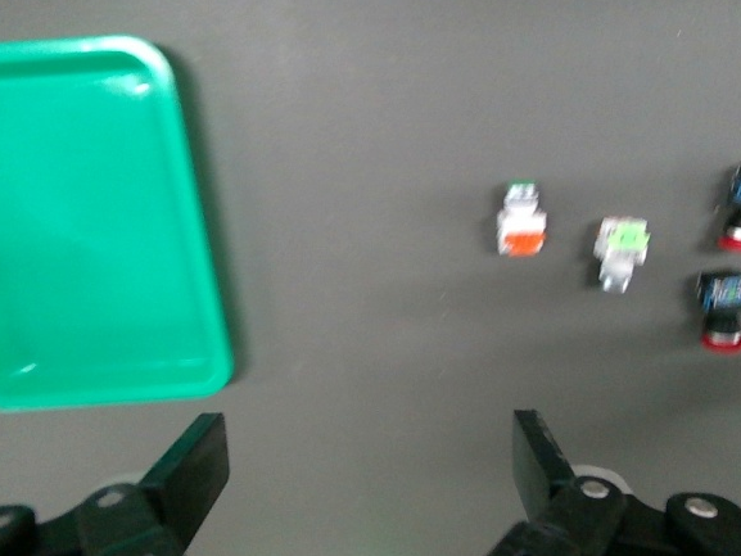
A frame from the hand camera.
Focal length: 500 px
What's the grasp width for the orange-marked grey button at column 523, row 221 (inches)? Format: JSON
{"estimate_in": 1.7}
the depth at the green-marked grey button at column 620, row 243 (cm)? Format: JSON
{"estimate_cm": 44.7}
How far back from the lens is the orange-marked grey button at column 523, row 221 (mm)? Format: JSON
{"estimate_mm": 442}
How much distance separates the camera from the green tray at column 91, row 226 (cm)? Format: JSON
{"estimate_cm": 46.7}
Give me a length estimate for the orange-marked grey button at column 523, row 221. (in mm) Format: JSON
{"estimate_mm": 67}
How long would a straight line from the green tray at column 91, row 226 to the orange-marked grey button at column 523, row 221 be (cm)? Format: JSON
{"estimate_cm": 40.2}
